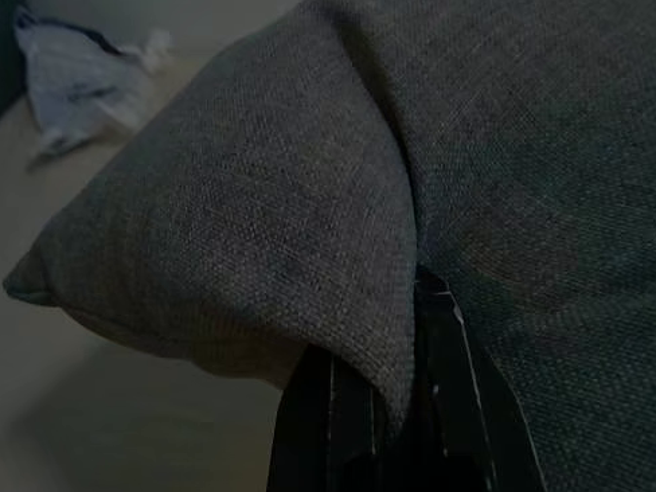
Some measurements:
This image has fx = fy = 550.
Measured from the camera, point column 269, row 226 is 80 millimetres away.
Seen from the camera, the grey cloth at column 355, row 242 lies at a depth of 79 millimetres.
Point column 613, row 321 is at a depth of 86 millimetres.
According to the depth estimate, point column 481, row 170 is 103 millimetres from the camera.
